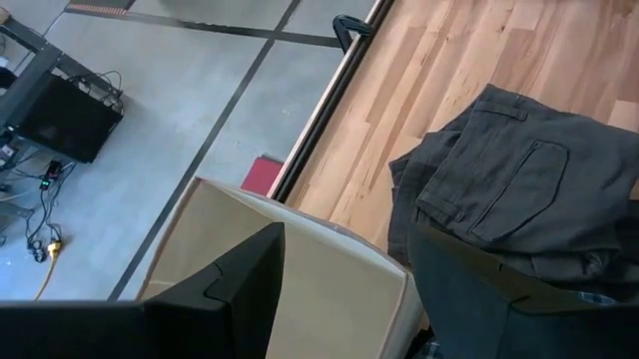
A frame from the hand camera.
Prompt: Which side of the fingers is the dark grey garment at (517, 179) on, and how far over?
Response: 22.4 centimetres right

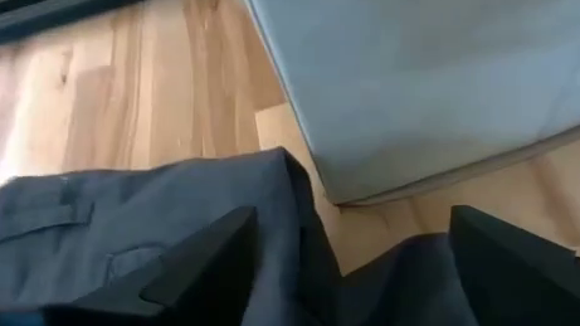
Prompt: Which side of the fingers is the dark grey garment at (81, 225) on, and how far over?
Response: 14.6 centimetres left

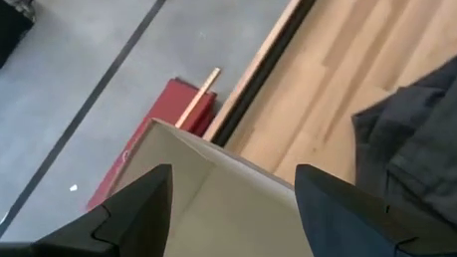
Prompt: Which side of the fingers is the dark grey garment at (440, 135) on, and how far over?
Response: 26.4 centimetres right

